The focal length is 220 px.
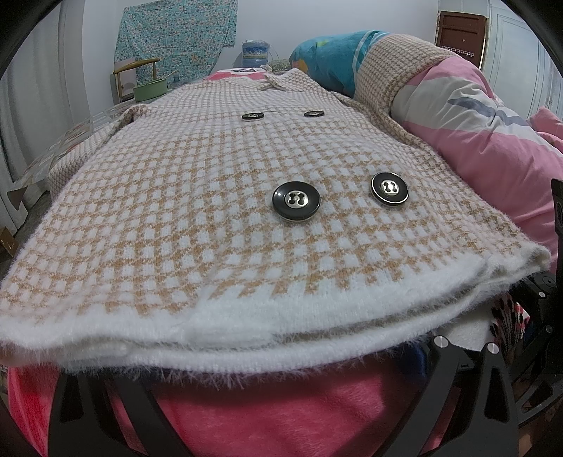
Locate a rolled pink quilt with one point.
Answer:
(493, 134)

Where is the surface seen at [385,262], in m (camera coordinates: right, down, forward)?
(0.042, 0.011, 0.080)

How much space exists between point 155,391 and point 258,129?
0.651 feet

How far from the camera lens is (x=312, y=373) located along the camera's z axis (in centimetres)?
6.2

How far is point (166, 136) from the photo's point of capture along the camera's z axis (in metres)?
0.168

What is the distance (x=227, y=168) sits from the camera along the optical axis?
13.2 centimetres

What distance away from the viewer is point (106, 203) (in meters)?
0.105

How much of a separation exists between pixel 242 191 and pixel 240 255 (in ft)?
0.136

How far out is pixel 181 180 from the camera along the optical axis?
0.409ft

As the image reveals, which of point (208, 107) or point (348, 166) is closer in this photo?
point (348, 166)

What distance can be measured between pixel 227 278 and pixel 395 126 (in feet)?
1.002

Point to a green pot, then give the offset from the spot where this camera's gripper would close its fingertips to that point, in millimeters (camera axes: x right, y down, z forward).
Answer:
(150, 90), offset (-460, -542, 401)

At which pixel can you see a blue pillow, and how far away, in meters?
(331, 60), 0.381 meters

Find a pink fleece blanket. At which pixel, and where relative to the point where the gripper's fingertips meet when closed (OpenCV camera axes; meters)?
[282,415], offset (0.001, 0.028, -0.075)

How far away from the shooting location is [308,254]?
0.087 meters

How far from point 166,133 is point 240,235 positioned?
0.157 metres

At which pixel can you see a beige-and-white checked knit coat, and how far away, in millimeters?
[197, 197], 115 millimeters

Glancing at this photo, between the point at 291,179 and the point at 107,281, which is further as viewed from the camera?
the point at 291,179

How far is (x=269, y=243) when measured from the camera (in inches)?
3.64

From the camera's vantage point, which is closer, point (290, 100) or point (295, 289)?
point (295, 289)

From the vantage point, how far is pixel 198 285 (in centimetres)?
7.9

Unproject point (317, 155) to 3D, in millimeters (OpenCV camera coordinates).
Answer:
(24, -52, 135)
